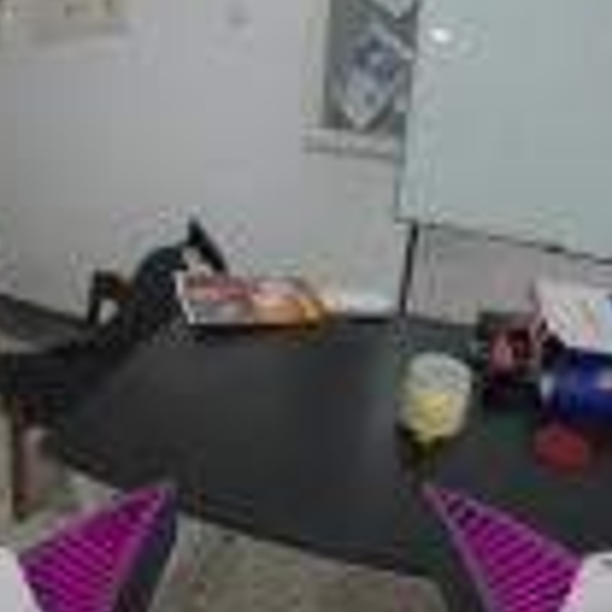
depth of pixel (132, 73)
1.739 m
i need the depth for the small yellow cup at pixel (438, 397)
0.629 m
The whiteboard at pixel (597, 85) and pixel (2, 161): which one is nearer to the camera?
the whiteboard at pixel (597, 85)
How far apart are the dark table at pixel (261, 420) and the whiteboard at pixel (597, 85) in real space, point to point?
1.078 m
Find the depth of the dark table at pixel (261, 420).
0.687 m
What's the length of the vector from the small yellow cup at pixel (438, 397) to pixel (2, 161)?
2.308 m
